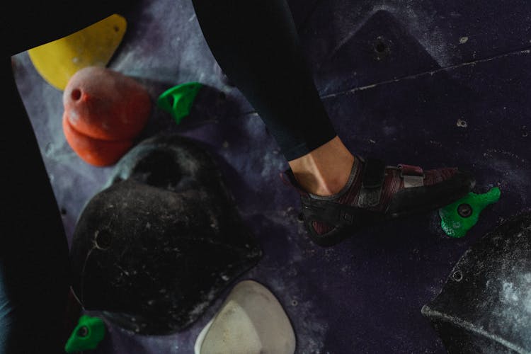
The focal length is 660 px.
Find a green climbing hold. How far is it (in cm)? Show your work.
Position in the image: (466, 212)
Edge pixels: (442, 229), (499, 188)
Size in pixels = √((499 - 442)² + (229 - 188)²) = 70 px
Real size ≈ 8.8 cm
Distance from the camera = focal length × real size / size in pixels = 660 × 8.8 / 70 = 83.0 cm
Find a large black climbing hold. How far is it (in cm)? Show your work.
Position in the image: (160, 239)
Edge pixels: (119, 324), (202, 150)
Size in pixels = √((202 - 119)² + (324 - 150)²) = 193 px
Real size ≈ 28.1 cm
Distance from the camera = focal length × real size / size in pixels = 660 × 28.1 / 193 = 96.1 cm
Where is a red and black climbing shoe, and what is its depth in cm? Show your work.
Position in the image: (379, 197)
Edge pixels: (304, 215), (472, 175)
Size in pixels = √((472 - 304)² + (215 - 175)²) = 173 px
Real size ≈ 21.5 cm
Distance from the camera = focal length × real size / size in pixels = 660 × 21.5 / 173 = 82.0 cm
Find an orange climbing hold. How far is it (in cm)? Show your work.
Position in the image: (103, 114)
Edge pixels: (96, 165), (109, 69)
Size in pixels = √((109 - 96)² + (165 - 69)²) = 97 px
Real size ≈ 16.1 cm
Distance from the camera = focal length × real size / size in pixels = 660 × 16.1 / 97 = 109.5 cm
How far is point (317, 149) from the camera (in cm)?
77.9
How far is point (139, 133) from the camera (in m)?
1.166
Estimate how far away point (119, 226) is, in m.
0.921
